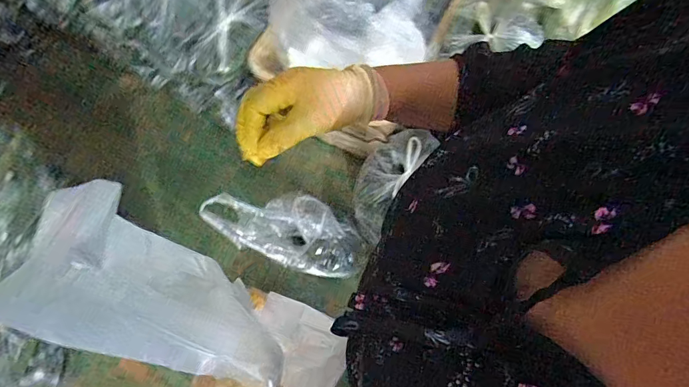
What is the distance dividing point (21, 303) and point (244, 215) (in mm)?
930

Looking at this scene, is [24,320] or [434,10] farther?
[434,10]

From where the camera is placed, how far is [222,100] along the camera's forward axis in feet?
4.420

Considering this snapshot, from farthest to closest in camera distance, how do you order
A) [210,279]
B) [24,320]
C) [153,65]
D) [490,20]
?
[153,65]
[490,20]
[210,279]
[24,320]

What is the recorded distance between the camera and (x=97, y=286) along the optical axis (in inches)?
11.88

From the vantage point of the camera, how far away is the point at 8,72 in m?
1.505

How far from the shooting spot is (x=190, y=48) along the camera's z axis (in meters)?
1.256

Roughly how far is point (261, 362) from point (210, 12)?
3.992 ft

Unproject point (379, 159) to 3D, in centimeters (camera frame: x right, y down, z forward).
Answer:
(11.3, -10.4, 125.9)

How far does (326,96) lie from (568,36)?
128.6 cm

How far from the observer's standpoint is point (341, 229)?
1.322 m

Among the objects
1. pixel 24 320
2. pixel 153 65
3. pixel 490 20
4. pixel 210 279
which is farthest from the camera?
pixel 153 65

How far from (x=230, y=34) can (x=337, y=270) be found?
814 millimetres

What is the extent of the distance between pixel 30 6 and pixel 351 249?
4.522 feet

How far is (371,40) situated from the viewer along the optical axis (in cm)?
107.7

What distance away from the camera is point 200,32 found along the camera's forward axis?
1.260m

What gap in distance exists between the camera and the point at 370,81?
0.376 metres

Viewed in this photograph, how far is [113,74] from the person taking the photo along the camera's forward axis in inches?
62.97

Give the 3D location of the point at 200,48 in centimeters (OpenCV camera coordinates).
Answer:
(-44.1, -44.5, 126.3)

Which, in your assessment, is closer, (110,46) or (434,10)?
(434,10)

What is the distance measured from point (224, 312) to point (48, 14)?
1.617 meters

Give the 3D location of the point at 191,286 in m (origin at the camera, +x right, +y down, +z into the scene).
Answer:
(-0.150, 0.092, 0.394)

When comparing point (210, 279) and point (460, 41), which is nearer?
point (210, 279)
